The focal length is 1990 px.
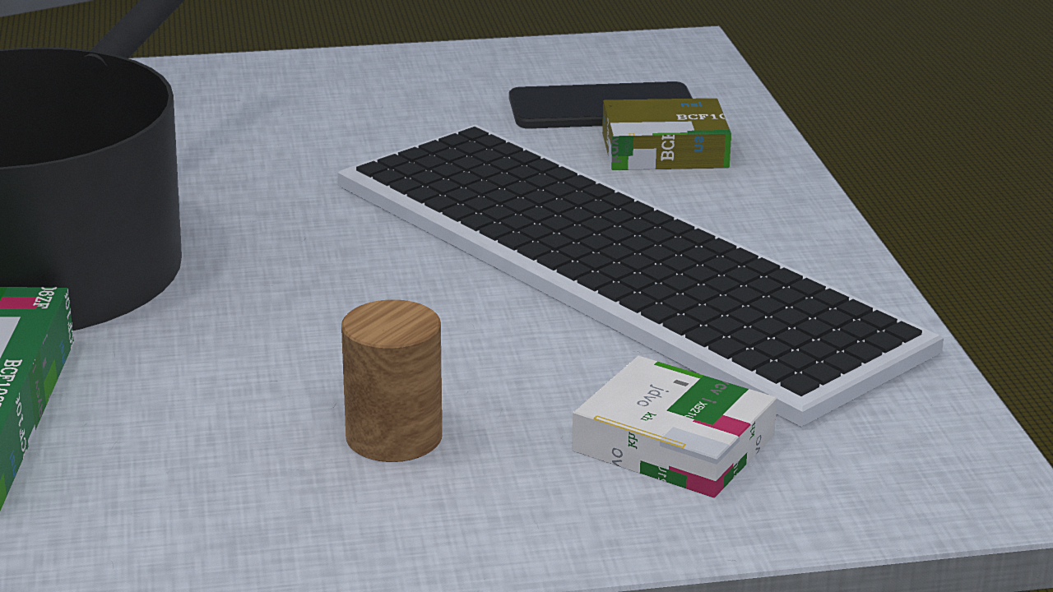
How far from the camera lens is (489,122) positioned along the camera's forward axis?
59.96 inches

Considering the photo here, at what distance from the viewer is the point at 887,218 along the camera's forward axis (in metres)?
2.899

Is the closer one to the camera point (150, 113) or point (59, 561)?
point (59, 561)

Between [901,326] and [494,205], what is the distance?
301 millimetres

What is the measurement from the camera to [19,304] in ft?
3.857

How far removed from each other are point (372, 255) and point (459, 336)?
4.97 inches

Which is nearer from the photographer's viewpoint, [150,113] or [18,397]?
[18,397]

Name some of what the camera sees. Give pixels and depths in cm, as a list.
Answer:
- phone [582,102]: 153.9 cm
- box [665,134]: 143.6 cm

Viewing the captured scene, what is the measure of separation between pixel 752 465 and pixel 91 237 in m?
0.424

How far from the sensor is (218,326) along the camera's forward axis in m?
1.235

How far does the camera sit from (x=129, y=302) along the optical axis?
1247 mm

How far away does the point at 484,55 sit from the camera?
1649 millimetres

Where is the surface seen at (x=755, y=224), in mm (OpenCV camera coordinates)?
(158, -50, 1370)

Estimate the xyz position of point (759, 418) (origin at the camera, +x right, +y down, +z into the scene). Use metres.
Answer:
(0.129, 0.068, 1.098)

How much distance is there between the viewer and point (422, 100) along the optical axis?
1561mm

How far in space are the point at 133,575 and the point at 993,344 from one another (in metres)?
1.762

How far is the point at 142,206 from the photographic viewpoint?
123.0 cm

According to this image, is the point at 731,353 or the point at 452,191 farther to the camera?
the point at 452,191
